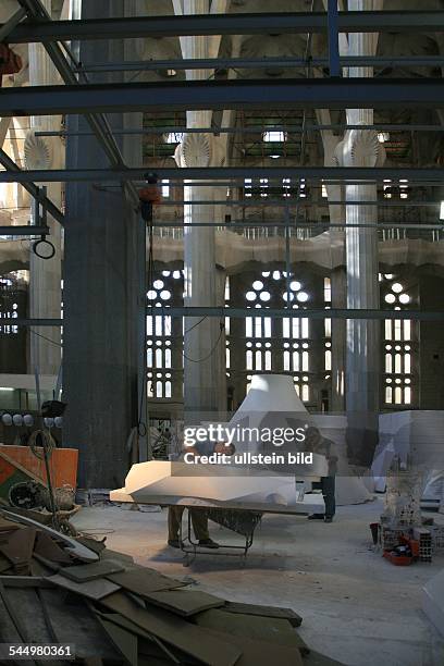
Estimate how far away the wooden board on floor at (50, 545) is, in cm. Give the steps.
Edge pixels: (34, 546), (72, 560)
Physical size ~ 35.3 cm
Size in pixels = sqrt((72 - 34)**2 + (560 - 546)**2) = 40 px
Focal length ~ 800 px
Depth = focal length * physical size / size in pixels = 800 * 35.3 / 40 = 706.0 cm
